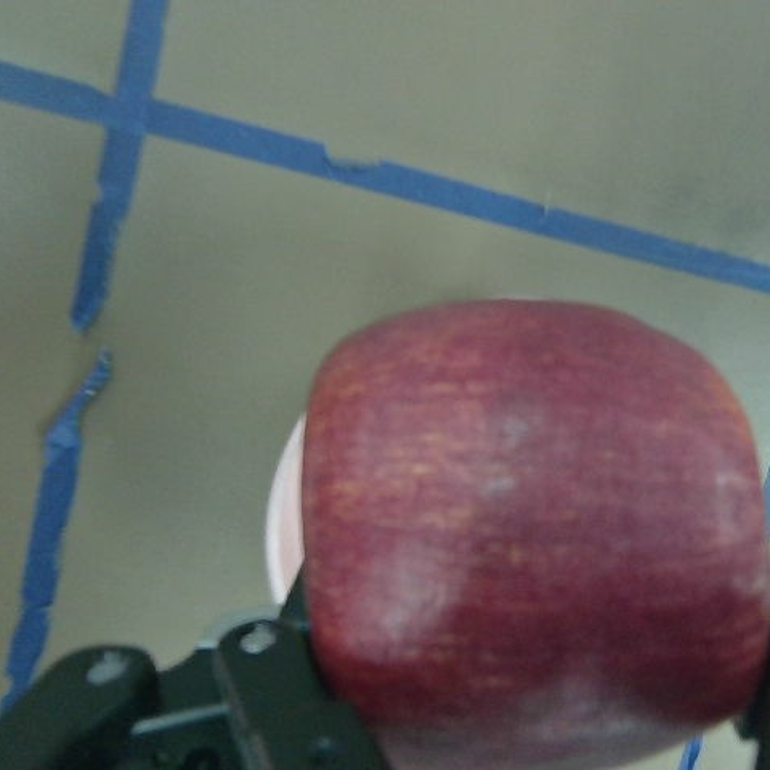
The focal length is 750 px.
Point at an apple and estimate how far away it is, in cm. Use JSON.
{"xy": [538, 557], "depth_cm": 9.4}
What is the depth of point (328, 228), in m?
0.228
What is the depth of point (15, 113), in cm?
20.3
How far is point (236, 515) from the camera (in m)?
0.237
